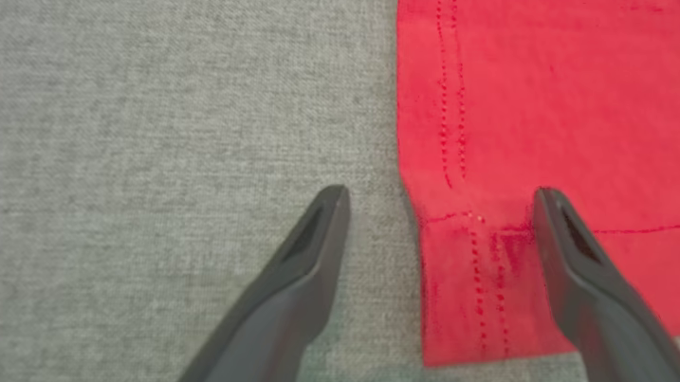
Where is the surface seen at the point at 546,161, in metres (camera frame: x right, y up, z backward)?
(0.055, 0.008, -0.116)

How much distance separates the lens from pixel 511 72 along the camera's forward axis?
12.5 centimetres

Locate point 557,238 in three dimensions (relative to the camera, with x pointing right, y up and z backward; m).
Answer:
(0.041, -0.009, -0.082)

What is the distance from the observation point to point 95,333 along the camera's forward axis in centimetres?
10.6

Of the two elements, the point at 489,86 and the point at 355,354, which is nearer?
the point at 355,354

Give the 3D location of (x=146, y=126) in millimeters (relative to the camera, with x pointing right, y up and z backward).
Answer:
(-47, 16, -123)

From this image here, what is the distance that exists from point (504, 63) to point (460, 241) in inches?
2.25

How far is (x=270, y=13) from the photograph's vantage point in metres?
0.14

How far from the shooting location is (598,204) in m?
0.11

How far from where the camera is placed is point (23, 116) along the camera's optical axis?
12.5cm

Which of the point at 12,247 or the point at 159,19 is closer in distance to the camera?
the point at 12,247

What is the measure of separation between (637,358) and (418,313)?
0.167 feet

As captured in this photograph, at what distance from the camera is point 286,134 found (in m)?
0.12

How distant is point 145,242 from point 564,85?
0.380 feet

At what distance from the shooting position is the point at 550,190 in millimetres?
94

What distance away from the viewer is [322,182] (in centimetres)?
11.6

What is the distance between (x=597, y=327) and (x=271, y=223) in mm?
73

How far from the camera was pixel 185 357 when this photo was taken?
104 millimetres

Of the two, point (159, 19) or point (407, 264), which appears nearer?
point (407, 264)

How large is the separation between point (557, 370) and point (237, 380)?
7.2 cm

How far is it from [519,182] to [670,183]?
0.143 feet
